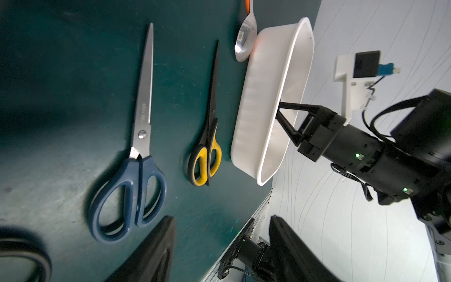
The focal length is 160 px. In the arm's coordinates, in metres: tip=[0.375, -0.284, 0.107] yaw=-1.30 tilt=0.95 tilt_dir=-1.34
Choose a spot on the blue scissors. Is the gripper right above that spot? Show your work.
Blue scissors: at (137, 169)
Spot straight below the gripper: (145, 170)
Offset right in the image ≈ -0.006 m
Offset up in the image ≈ 0.005 m
Image right, in the arm's axes = (cos(yaw), sin(yaw)) = (cos(-1.30), sin(-1.30)) = (0.267, -0.964)
Image up, in the arm's axes = (-sin(yaw), cos(yaw)) = (0.964, 0.267)
Move = offset right × image right + offset up × image up = -0.006 × (0.267, -0.964) + 0.005 × (0.964, 0.267) = (0.003, 0.007) m
New position = tip + move = (0.375, -0.284) + (0.003, 0.007) = (0.378, -0.277) m
Distance to move = √(0.003² + 0.007²) = 0.008 m
Lined up (within 0.02 m)? 0.008 < 0.02, so yes
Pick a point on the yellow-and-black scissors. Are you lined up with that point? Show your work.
Yellow-and-black scissors: at (201, 154)
Spot straight below the gripper: (145, 170)
Offset right in the image ≈ 0.070 m
Offset up in the image ≈ -0.022 m, ignoring height (the point only appears above the landing spot because of the viewpoint)
Image right, in the arm's axes = (cos(yaw), sin(yaw)) = (cos(-1.30), sin(-1.30)) = (0.267, -0.964)
Image up, in the arm's axes = (-sin(yaw), cos(yaw)) = (0.964, 0.267)
Move = offset right × image right + offset up × image up = 0.070 × (0.267, -0.964) + (-0.022) × (0.964, 0.267) = (-0.003, -0.073) m
New position = tip + move = (0.375, -0.284) + (-0.003, -0.073) = (0.372, -0.357) m
Distance to move = √((-0.003)² + (-0.073)²) = 0.073 m
Lined up (within 0.02 m)? 0.073 ≥ 0.02, so no
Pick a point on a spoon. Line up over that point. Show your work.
Spoon: at (246, 37)
Spot straight below the gripper: (145, 170)
Offset right in the image ≈ 0.162 m
Offset up in the image ≈ 0.097 m
Image right, in the arm's axes = (cos(yaw), sin(yaw)) = (cos(-1.30), sin(-1.30)) = (0.267, -0.964)
Image up, in the arm's axes = (-sin(yaw), cos(yaw)) = (0.964, 0.267)
Move = offset right × image right + offset up × image up = 0.162 × (0.267, -0.964) + 0.097 × (0.964, 0.267) = (0.137, -0.130) m
New position = tip + move = (0.375, -0.284) + (0.137, -0.130) = (0.512, -0.414) m
Distance to move = √(0.137² + (-0.130)²) = 0.189 m
Lined up before moving (within 0.02 m)? 0.189 ≥ 0.02, so no
